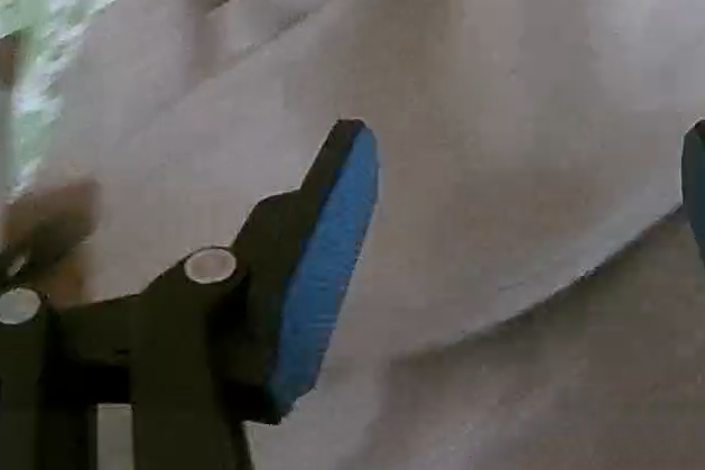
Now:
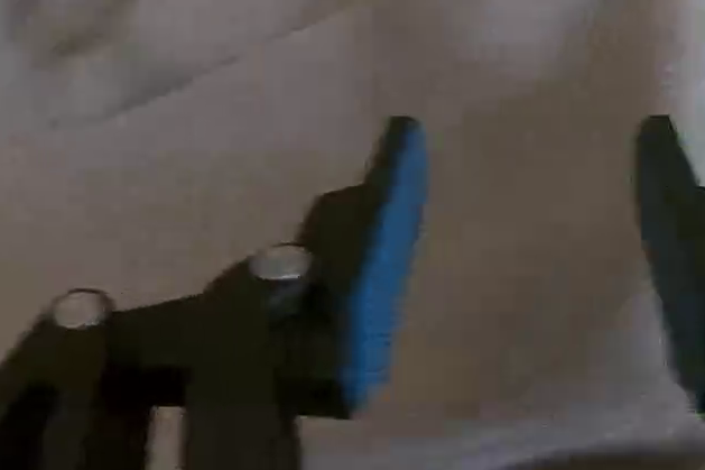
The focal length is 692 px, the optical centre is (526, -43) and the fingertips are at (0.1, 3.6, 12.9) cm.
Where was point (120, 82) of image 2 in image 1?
[261, 22]
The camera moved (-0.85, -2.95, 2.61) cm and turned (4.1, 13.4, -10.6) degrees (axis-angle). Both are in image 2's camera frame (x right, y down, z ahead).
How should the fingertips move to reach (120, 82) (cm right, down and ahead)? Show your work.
Same point in image 1: (261, 22)
Lens distortion: too large to triangulate
Depth ≈ 22.1 cm
Right of the camera ≈ -15.0 cm
Down from the camera ≈ 4.6 cm
From the fingertips = (right, down, depth) − fingertips = (-15.0, 4.6, 22.1) − (0.1, 3.6, 12.9) = (-15.1, 1.0, 9.2) cm
Between the fingers? no
